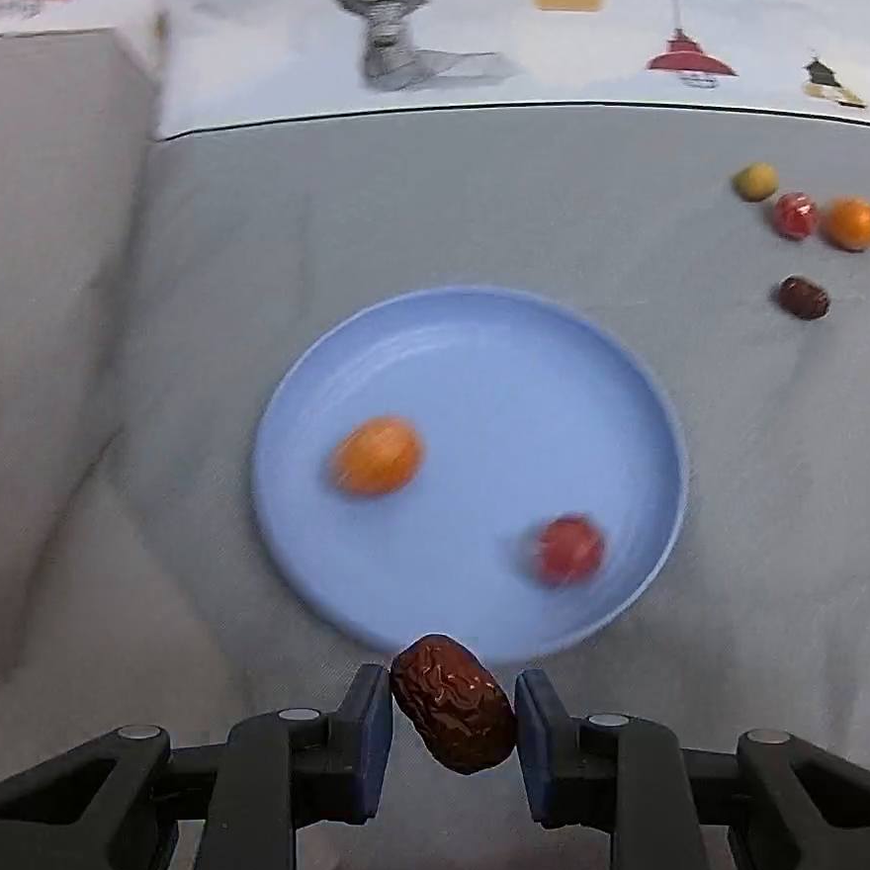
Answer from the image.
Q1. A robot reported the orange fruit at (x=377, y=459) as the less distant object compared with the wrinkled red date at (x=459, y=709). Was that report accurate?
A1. no

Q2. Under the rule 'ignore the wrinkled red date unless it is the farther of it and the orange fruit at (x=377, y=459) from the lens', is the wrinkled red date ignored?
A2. yes

